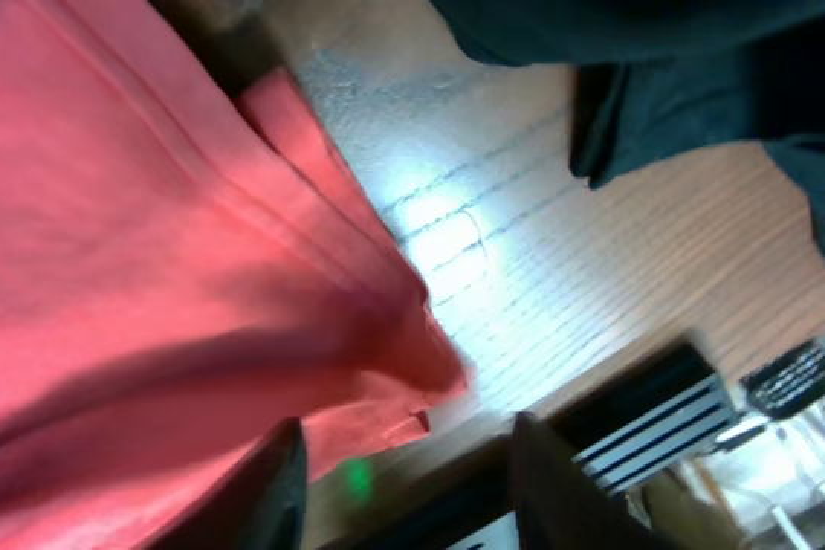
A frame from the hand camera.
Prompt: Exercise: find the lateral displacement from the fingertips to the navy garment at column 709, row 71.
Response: 3.6 in to the right.

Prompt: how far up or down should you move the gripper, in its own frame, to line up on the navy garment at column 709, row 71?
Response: 2.6 in up.

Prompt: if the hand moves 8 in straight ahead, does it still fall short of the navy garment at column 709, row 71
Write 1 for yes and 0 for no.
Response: 0

